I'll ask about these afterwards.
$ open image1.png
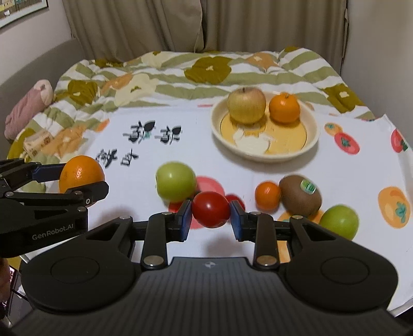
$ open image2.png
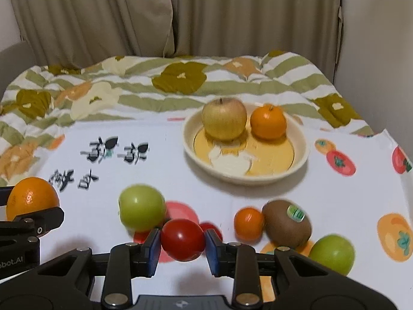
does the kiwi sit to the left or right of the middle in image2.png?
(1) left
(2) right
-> (2)
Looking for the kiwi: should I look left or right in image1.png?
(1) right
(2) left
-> (1)
